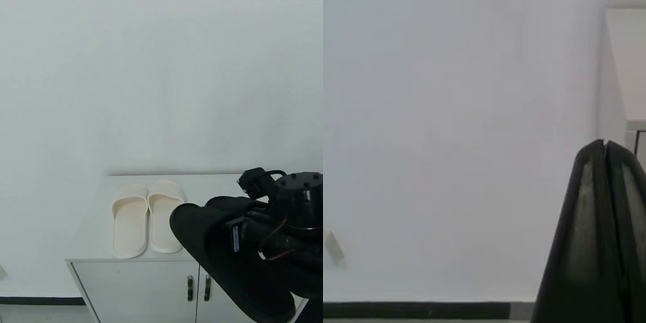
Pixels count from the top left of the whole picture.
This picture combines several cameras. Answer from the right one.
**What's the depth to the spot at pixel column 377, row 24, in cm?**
Approximately 46.8 cm

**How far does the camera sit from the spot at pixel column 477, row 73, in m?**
Approximately 0.483 m

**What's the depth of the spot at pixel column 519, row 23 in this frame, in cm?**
Approximately 44.1 cm

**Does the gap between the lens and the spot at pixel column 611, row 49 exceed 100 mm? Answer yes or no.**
Yes

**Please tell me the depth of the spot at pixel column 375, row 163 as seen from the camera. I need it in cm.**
Approximately 58.4 cm

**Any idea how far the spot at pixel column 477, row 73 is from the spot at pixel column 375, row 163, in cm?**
Approximately 19.8 cm

